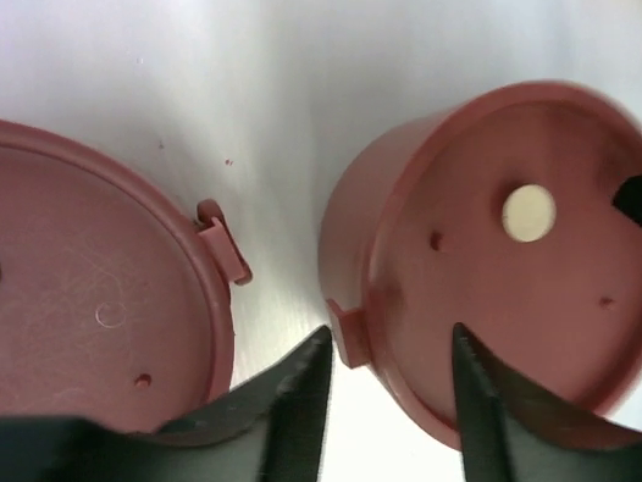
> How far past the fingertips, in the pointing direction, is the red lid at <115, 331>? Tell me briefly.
0.3 inches from the fingertips.
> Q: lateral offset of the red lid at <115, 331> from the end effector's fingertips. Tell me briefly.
That's 3.7 inches left.
